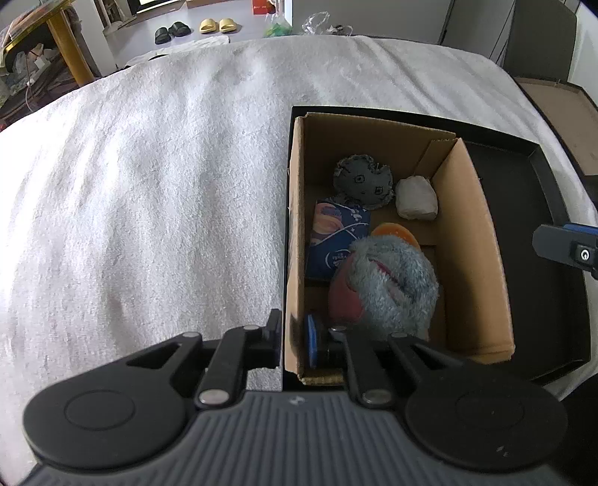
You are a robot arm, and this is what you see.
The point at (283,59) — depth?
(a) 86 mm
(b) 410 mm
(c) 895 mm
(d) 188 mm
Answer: b
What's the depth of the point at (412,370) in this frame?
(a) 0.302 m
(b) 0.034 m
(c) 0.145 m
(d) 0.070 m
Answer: d
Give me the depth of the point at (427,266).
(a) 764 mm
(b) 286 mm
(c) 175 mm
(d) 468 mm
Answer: c
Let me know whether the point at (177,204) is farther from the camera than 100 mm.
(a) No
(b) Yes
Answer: b
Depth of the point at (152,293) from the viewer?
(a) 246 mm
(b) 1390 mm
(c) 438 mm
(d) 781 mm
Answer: a
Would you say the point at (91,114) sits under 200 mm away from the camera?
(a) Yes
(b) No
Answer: b
